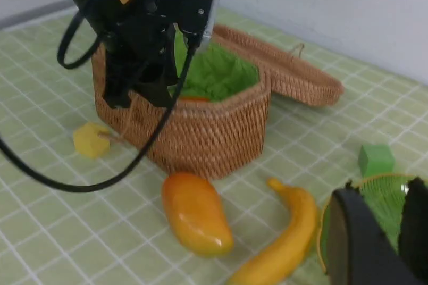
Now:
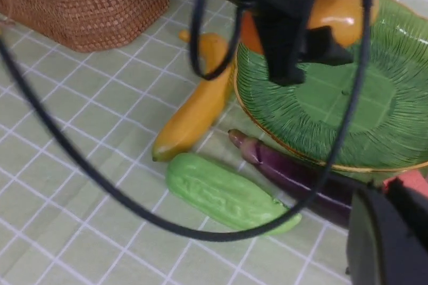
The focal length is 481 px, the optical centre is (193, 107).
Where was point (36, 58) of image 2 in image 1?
[133, 175]
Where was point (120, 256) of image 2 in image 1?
out of view
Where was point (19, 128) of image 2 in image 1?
[105, 236]
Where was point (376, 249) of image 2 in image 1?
on the gripper
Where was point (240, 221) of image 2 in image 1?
out of view
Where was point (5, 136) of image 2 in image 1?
[91, 241]
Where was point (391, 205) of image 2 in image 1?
on the gripper
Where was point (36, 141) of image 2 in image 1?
[118, 252]
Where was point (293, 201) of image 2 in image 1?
out of view
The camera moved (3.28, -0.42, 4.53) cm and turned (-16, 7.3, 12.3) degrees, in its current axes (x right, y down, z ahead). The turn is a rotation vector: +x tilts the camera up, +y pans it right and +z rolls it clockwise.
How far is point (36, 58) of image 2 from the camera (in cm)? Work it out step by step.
Same point in image 1: (133, 175)
Lens distortion: small
With the camera's turn undone = (133, 175) rotated by (16, -7.3, -12.3) degrees = (72, 59)
Disparity in x = 72 - 36 = 36 px
Pixels from centre = 72 - 193 = -121 px
Depth = (focal length * move right - pixels from centre * move ahead) / disparity = (481 * 3.28 - (-121) * 4.53) / 36 = (1577.68 - (-548.13)) / 36 = 2125.81 / 36 = 59.1 cm
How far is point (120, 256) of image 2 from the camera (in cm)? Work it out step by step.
Same point in image 1: out of view, so can't triangulate
Depth by eye ~ 43.5 cm
